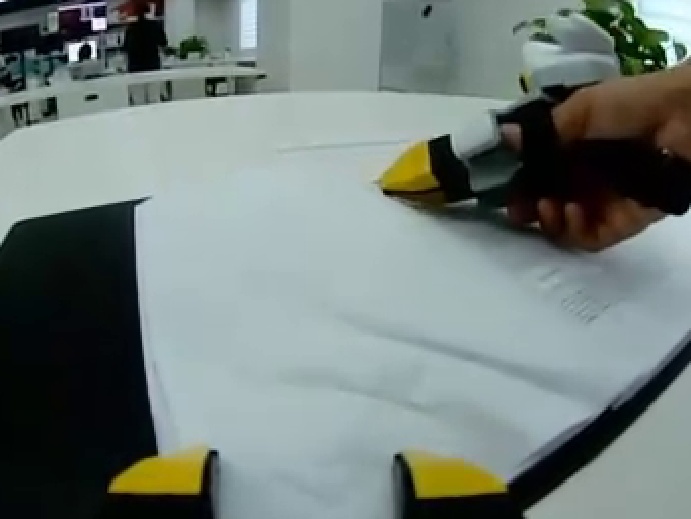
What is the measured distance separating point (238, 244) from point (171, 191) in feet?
0.436

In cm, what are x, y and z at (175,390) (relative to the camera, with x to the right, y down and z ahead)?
(-6.1, 4.8, 14.2)

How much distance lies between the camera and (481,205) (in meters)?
0.309

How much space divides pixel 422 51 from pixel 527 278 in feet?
11.347

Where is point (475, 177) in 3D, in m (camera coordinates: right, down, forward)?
(0.081, -0.051, 0.254)

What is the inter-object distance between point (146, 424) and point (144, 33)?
4.564m

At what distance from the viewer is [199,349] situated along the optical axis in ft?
0.533

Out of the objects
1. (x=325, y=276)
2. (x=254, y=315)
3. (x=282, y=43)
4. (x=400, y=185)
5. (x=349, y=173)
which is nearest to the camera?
(x=254, y=315)

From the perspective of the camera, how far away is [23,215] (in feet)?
0.935

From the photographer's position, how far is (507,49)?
2.589 meters

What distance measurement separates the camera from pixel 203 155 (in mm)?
447

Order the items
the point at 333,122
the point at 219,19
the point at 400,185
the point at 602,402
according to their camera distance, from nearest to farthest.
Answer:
the point at 602,402 → the point at 400,185 → the point at 333,122 → the point at 219,19

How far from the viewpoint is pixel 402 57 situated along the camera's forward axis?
11.033 ft

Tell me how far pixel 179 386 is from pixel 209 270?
0.283 ft

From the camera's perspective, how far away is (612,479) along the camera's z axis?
0.373 ft

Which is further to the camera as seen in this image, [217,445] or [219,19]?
[219,19]

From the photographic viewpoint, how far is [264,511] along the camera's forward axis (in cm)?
10.3

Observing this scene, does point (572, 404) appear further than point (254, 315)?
No

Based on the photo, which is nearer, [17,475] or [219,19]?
[17,475]

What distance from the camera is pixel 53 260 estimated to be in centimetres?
22.1

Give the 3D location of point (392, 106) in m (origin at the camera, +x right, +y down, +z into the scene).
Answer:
(0.103, -0.325, 0.866)

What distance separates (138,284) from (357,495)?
15.6 cm

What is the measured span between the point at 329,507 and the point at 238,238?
7.10 inches
